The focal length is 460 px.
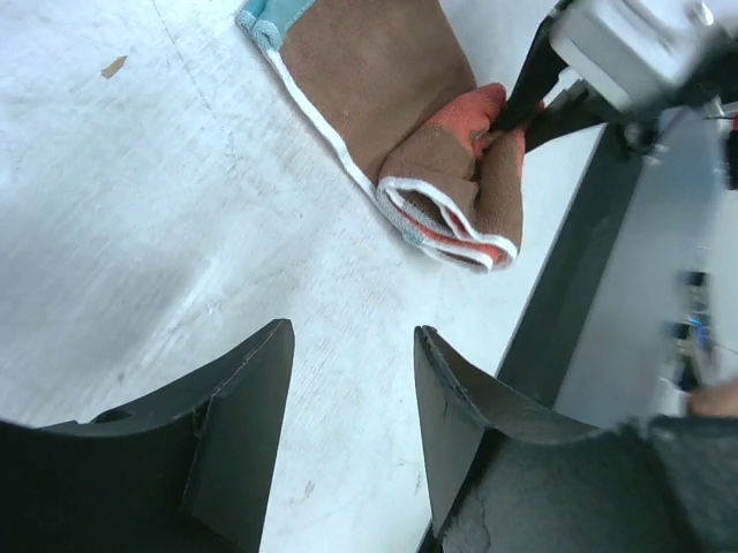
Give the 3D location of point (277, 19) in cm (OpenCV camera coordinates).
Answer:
(-4.2, -12.3, 21.0)

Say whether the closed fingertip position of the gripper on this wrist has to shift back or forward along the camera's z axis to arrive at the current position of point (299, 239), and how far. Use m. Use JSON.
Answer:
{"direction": "forward", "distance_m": 0.091}

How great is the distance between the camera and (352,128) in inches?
10.12

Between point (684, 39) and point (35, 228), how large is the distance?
23.8 centimetres

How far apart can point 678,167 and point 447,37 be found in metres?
0.608

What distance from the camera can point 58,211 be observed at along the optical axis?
0.166 metres

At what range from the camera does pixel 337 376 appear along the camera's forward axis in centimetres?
26.9

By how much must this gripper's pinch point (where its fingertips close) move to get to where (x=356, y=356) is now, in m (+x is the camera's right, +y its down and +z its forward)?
(-0.001, 0.028, 0.128)

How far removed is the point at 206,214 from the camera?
205mm

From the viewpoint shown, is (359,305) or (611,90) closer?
(611,90)

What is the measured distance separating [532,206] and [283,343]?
1.088 ft

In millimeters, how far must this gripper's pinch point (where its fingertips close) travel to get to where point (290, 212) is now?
106

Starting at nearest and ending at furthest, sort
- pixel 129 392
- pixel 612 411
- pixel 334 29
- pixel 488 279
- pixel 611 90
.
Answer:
pixel 611 90 < pixel 129 392 < pixel 334 29 < pixel 488 279 < pixel 612 411

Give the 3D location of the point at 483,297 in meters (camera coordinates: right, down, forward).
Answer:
(0.095, 0.013, 0.368)

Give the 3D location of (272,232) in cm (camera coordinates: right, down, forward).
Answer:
(-4.7, -2.5, 22.9)

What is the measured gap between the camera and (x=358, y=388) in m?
0.281

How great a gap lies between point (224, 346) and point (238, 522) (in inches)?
5.19

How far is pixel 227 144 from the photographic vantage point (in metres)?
0.208

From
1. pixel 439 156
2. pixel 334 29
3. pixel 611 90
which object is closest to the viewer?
pixel 611 90

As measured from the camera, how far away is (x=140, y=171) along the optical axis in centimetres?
18.4

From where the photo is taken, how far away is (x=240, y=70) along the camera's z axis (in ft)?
0.684

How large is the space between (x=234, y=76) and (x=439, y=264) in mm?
182

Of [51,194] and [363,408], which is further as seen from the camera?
[363,408]

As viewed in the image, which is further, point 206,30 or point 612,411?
point 612,411

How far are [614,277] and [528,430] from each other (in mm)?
577

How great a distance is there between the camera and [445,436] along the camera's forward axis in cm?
8.8

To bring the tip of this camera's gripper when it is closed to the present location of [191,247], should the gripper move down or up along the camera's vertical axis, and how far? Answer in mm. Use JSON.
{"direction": "up", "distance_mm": 33}
